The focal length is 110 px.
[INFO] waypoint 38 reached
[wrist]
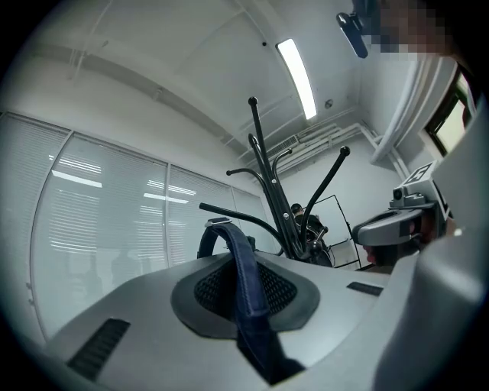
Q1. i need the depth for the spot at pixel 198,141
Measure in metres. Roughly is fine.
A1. 1.8m

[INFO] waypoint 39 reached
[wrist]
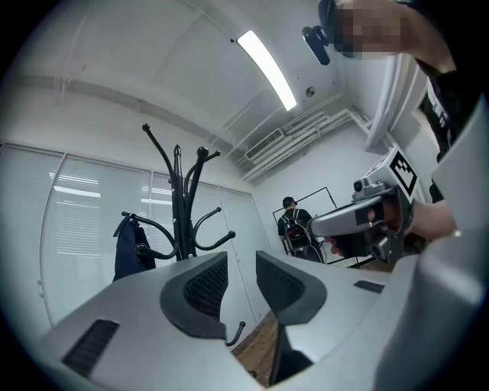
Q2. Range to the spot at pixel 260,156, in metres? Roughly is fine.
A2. 2.5m

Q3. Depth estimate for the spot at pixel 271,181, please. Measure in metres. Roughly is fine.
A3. 2.9m

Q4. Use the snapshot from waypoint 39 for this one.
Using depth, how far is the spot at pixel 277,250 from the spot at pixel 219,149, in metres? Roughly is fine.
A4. 2.7m

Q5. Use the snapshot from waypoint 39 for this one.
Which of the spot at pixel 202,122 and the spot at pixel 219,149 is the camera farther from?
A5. the spot at pixel 219,149

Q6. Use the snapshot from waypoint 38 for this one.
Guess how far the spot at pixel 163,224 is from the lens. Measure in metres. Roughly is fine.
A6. 0.9m

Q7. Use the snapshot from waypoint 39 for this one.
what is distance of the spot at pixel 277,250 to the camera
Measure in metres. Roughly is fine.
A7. 2.3m

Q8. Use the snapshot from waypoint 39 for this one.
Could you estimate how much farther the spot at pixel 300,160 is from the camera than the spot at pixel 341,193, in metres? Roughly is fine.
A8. 0.7m

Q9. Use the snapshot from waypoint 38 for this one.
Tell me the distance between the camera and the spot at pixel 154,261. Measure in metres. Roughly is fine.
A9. 0.7m

